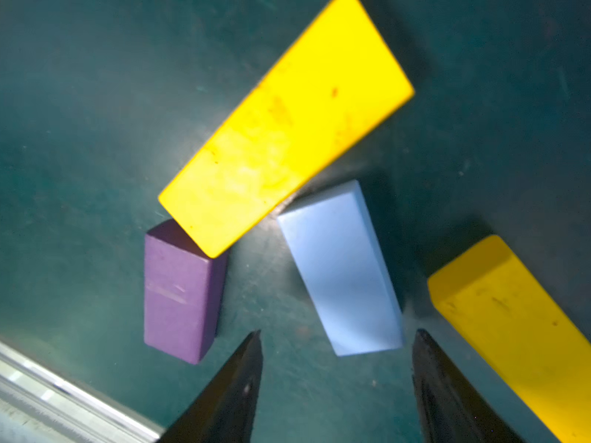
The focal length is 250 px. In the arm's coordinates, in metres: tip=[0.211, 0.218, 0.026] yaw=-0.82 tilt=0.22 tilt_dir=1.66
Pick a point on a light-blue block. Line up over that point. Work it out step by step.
Light-blue block: pixel (325, 223)
Going straight down, the gripper lands at: (333, 348)
Offset right in the image ~ -0.003 m
Offset up in the image ~ 0.049 m
Image right, in the arm's axes = (cos(yaw), sin(yaw)) = (cos(-0.82), sin(-0.82)) = (0.682, -0.731)
Image up, in the arm's axes = (-sin(yaw), cos(yaw)) = (0.731, 0.682)
Move = offset right * image right + offset up * image up = -0.003 * (0.682, -0.731) + 0.049 * (0.731, 0.682) = (0.034, 0.036) m
New position = tip + move = (0.211, 0.218) + (0.034, 0.036) = (0.245, 0.254) m
Length of the move = sqrt(0.034**2 + 0.036**2) = 0.050 m
Lined up already (within 0.02 m)? 0.050 >= 0.02, so no
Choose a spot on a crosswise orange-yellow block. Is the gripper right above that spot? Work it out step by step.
Crosswise orange-yellow block: pixel (337, 83)
Going straight down, the gripper lands at: (333, 348)
Offset right in the image ~ 0.000 m
Offset up in the image ~ 0.088 m
Image right, in the arm's axes = (cos(yaw), sin(yaw)) = (cos(-0.82), sin(-0.82)) = (0.682, -0.731)
Image up, in the arm's axes = (-sin(yaw), cos(yaw)) = (0.731, 0.682)
Move = offset right * image right + offset up * image up = 0.000 * (0.682, -0.731) + 0.088 * (0.731, 0.682) = (0.064, 0.060) m
New position = tip + move = (0.211, 0.218) + (0.064, 0.060) = (0.275, 0.278) m
Length of the move = sqrt(0.064**2 + 0.060**2) = 0.088 m
Lined up (within 0.02 m)? 0.088 >= 0.02, so no
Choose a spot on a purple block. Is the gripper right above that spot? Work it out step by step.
Purple block: pixel (185, 277)
Going straight down, the gripper lands at: (333, 348)
Offset right in the image ~ -0.062 m
Offset up in the image ~ 0.023 m
Image right, in the arm's axes = (cos(yaw), sin(yaw)) = (cos(-0.82), sin(-0.82)) = (0.682, -0.731)
Image up, in the arm's axes = (-sin(yaw), cos(yaw)) = (0.731, 0.682)
Move = offset right * image right + offset up * image up = -0.062 * (0.682, -0.731) + 0.023 * (0.731, 0.682) = (-0.025, 0.061) m
New position = tip + move = (0.211, 0.218) + (-0.025, 0.061) = (0.186, 0.279) m
Length of the move = sqrt((-0.025)**2 + 0.061**2) = 0.066 m
Lined up (within 0.02 m)? 0.066 >= 0.02, so no
